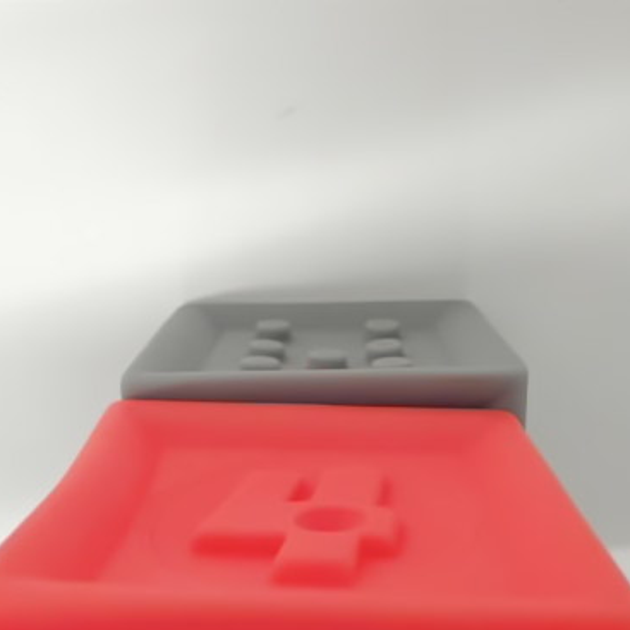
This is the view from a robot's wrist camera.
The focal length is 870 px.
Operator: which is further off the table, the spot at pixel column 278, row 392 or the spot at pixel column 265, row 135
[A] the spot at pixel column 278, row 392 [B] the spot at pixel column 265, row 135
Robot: [A]
